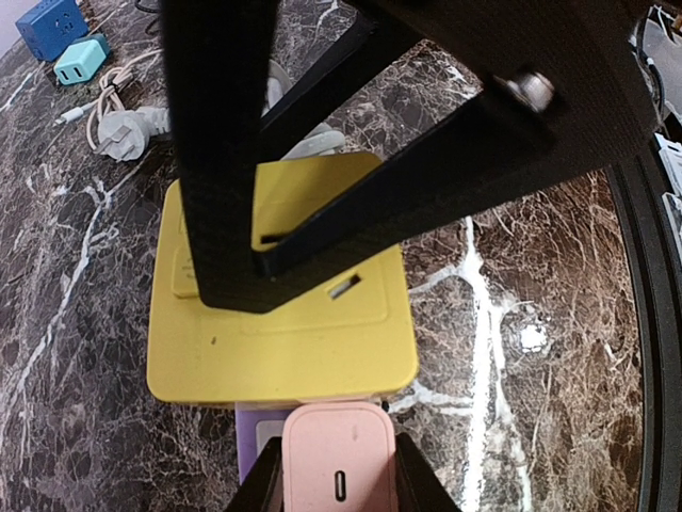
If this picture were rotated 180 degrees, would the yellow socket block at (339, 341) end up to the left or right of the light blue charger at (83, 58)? left
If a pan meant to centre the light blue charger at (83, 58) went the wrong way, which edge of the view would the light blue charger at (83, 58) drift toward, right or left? left
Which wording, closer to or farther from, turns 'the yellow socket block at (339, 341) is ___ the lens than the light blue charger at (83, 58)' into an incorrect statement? farther from
